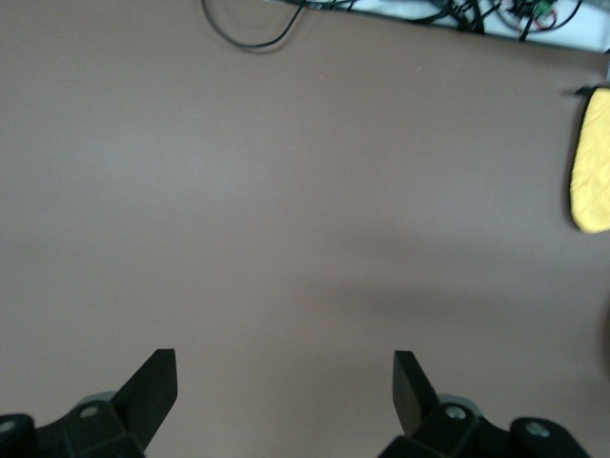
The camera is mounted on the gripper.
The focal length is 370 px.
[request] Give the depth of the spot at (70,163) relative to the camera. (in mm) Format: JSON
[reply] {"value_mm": 584}
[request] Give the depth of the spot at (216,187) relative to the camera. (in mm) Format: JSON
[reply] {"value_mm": 593}
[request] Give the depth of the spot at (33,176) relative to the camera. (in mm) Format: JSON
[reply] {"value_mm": 584}
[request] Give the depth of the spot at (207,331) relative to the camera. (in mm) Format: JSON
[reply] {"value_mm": 611}
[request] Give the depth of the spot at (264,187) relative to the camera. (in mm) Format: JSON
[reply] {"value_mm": 594}
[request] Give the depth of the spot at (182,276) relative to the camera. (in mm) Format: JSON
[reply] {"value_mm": 603}
